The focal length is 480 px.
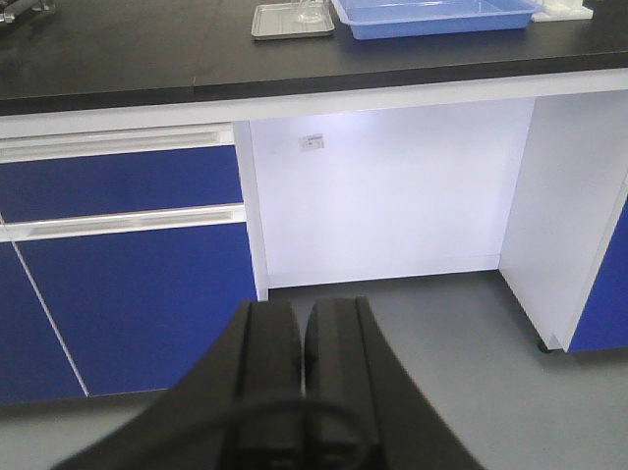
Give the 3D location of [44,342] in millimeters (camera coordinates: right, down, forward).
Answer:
(-517, 207, 944)

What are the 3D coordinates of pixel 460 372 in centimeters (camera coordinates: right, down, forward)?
(34.5, 32.4, 118.2)

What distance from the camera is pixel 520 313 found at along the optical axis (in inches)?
51.85

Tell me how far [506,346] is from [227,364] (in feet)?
4.171

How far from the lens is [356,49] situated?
75.5 cm

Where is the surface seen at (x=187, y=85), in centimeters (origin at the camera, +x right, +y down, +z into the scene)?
(-17.5, -20.7, 66.3)

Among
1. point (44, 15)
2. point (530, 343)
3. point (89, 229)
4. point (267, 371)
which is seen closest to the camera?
point (267, 371)

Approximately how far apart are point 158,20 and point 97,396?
0.847 metres

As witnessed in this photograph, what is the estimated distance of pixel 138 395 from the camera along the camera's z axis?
3.736 ft

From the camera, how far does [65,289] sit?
87.2 centimetres

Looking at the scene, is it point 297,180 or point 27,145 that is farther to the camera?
point 297,180

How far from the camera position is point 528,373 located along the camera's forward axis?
1.174 m

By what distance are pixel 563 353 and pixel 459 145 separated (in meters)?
0.562

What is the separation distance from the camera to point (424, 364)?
120.4 centimetres

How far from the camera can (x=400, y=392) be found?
81mm

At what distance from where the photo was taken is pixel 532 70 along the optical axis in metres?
0.685

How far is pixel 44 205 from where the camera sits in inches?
30.43

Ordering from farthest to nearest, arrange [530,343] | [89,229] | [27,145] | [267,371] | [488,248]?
[488,248], [530,343], [89,229], [27,145], [267,371]

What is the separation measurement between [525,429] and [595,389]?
0.675ft

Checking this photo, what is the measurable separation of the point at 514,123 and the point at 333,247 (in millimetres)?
542

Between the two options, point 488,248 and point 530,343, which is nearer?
point 530,343

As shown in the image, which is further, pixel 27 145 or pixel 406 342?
pixel 406 342

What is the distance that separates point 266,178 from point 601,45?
71.6 cm
